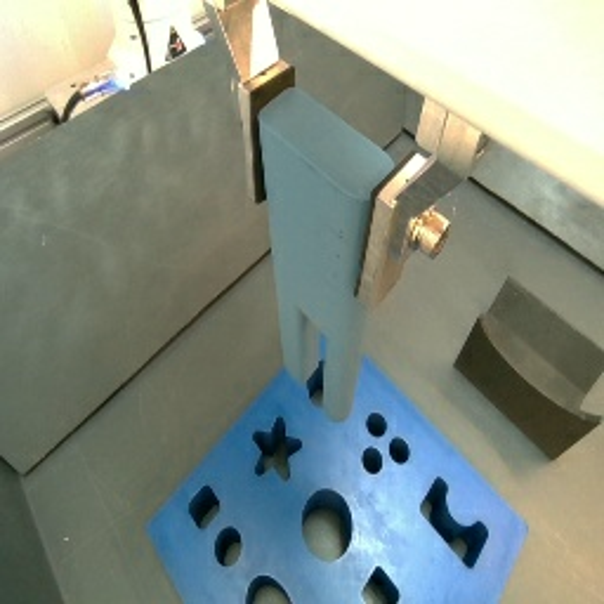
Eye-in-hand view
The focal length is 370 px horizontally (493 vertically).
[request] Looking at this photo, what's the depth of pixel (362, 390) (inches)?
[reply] 14.1 inches or so.
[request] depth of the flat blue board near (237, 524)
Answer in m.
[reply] I'd say 0.304 meters.
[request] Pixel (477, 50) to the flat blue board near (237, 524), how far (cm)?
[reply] ~30.4 centimeters
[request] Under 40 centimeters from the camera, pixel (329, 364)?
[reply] yep
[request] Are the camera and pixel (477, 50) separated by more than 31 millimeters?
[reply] yep
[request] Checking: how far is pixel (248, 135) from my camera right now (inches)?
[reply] The camera is 5.7 inches from pixel (248, 135).
